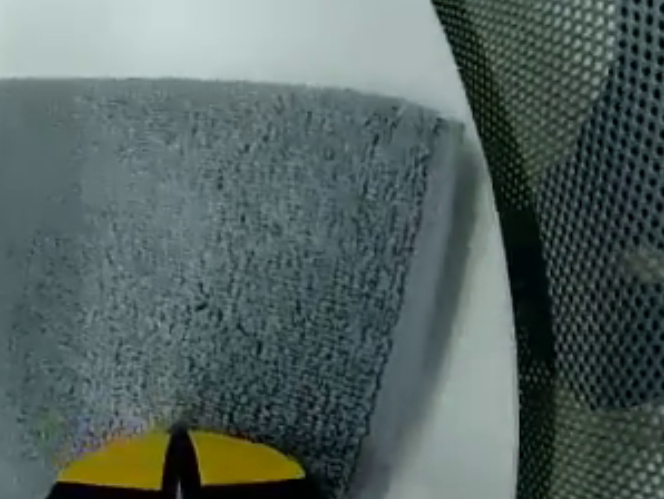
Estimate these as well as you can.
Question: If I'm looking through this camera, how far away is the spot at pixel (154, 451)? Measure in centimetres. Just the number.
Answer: 9.1

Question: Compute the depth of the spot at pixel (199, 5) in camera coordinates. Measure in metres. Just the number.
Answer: 0.140

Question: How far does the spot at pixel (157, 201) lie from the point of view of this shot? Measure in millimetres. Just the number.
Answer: 117

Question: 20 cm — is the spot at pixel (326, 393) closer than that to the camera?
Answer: yes

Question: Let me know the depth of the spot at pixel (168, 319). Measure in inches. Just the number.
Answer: 4.5

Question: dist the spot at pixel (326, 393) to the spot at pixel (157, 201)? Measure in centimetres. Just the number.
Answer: 6.5

